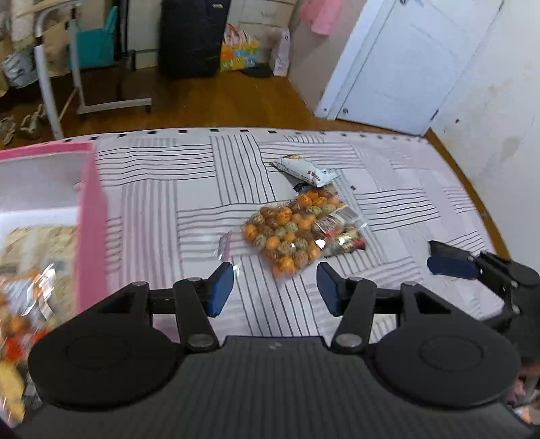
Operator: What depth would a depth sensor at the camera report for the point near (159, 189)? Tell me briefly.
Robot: 31.6 cm or so.
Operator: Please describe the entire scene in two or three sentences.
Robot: A black gripper extends over a light-coloured table on which a transparent bag of orange-brown rounded items lies beside smaller packets. A pink-edged container holding more packaged items is on the left. Beyond the table, there is a brown floor with furniture and the lower parts of people visible.
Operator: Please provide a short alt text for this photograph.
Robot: A black gripper is positioned over a pale tabletop with several small packaged items on it.
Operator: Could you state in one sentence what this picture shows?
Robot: The picture shows a clear bag of orange-brown rounded items and smaller packets on a light table, with a pink-edged container on the left and a black gripper in the foreground.
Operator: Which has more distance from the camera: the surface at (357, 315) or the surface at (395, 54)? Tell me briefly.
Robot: The surface at (395, 54).
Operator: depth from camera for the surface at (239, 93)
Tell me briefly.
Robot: Estimated at 130.5 cm.
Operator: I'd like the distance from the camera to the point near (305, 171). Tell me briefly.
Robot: Approximately 34.4 cm.
